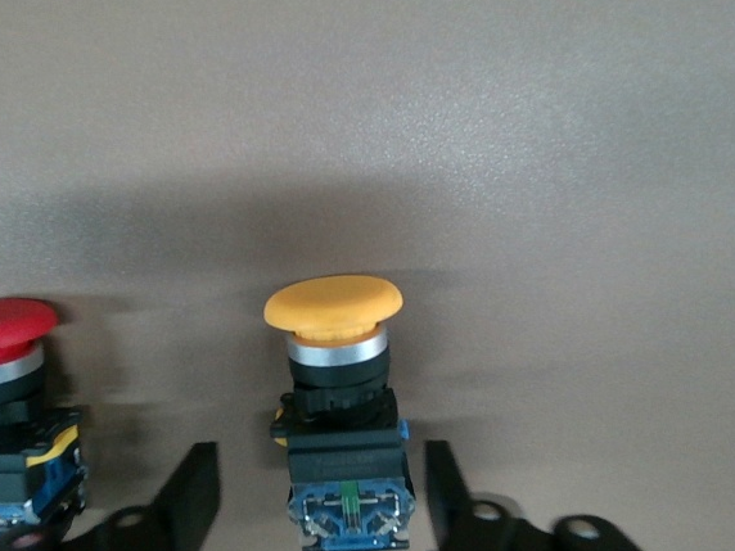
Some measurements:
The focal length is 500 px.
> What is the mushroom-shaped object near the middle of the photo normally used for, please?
Being pressed to control a machine
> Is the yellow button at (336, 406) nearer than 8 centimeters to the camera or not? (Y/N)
N.
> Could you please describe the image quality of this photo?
The photo is a little soft and grainy, but the main objects are still easy to make out.
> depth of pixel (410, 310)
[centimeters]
About 16.2 centimeters.
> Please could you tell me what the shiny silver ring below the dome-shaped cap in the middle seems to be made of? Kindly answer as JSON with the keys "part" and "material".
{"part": "silver ring", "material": "metal"}
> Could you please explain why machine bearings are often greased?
Grease reduces friction and wear between the moving parts and helps keep out dirt and moisture.
